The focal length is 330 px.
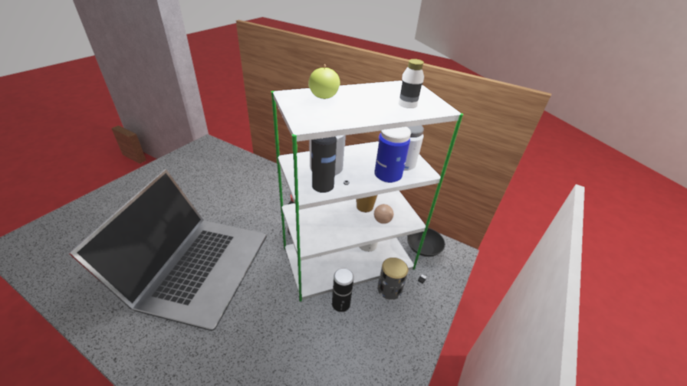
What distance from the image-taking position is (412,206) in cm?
156.9

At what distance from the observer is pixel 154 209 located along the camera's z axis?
986 millimetres

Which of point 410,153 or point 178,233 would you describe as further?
point 178,233

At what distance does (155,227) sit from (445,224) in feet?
3.797

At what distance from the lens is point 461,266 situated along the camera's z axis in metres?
1.082

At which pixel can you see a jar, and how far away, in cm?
(392, 154), 74.6 cm

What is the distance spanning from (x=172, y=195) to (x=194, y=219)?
0.113 metres

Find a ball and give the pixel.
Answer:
[383, 214]

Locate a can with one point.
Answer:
(392, 278)

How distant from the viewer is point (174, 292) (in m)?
0.931

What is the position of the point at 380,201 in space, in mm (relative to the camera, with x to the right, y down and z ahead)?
(114, 25, 1019)

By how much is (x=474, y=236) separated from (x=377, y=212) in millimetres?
757

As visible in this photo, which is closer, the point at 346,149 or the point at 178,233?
the point at 346,149

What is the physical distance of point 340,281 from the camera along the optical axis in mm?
848

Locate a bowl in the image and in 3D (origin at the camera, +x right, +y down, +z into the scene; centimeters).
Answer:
(429,244), at (29.6, 17.8, 114.1)

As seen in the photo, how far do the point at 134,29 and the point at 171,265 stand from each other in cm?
153.0

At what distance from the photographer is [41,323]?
149.3cm

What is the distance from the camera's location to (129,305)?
0.882 meters

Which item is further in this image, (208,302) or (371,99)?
(208,302)

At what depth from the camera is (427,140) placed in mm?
1349

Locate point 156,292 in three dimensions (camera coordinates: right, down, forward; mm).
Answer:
(-521, 277, 928)
